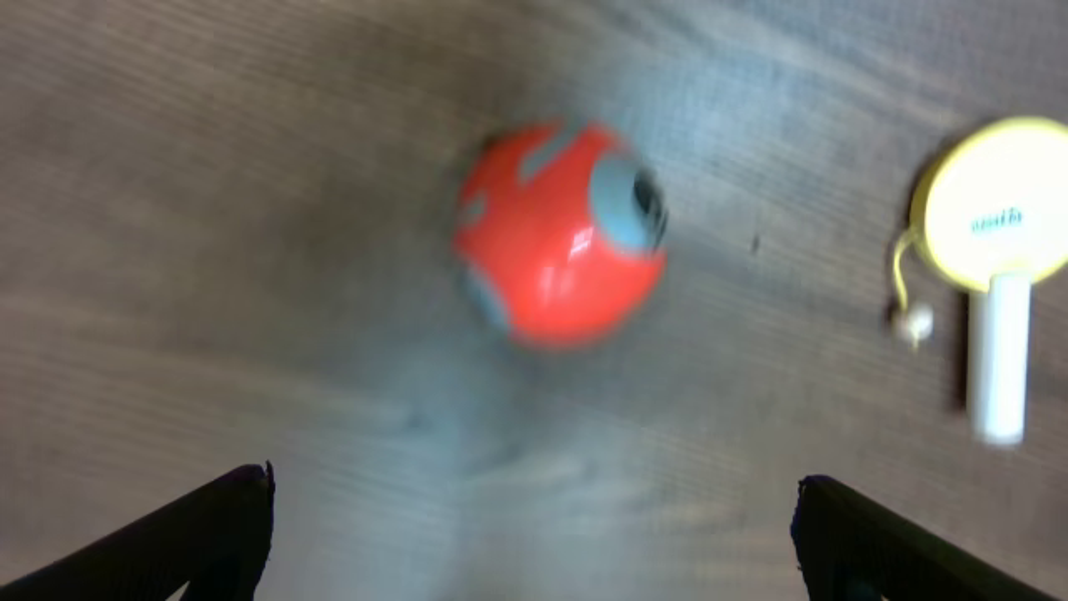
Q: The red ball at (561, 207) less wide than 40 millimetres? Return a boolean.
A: False
